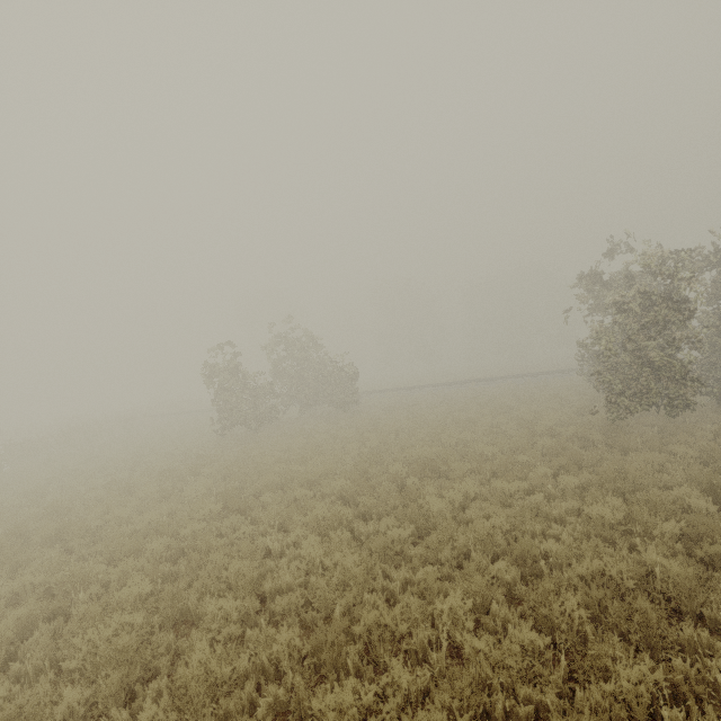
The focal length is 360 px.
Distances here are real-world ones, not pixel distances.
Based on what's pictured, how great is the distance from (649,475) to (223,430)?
63.6ft

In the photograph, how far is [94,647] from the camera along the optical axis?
16.8ft

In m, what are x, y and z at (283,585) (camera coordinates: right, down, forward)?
(-1.32, 3.83, 6.15)

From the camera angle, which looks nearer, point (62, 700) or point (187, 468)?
point (62, 700)

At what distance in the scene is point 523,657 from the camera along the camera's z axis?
14.1 feet

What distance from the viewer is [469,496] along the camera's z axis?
8.66 metres

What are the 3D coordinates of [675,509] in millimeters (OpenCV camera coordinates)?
(5926, 2809, 6785)

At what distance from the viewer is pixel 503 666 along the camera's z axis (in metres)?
4.25

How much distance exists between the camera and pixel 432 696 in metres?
3.95

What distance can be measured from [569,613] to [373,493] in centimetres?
579

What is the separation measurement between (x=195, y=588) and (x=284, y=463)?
766cm

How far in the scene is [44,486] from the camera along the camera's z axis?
1568cm

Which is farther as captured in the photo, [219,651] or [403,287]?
[403,287]

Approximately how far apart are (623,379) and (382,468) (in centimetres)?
855

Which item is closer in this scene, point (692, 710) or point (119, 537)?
point (692, 710)

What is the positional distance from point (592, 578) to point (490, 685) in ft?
8.55

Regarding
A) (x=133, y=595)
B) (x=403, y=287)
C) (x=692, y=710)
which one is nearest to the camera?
(x=692, y=710)

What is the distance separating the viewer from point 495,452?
1190 cm

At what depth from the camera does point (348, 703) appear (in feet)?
11.8

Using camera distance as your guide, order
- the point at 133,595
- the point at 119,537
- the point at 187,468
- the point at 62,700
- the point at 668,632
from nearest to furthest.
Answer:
the point at 668,632 < the point at 62,700 < the point at 133,595 < the point at 119,537 < the point at 187,468

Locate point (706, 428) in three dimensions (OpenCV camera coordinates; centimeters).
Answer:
(1140, 224, 1187)
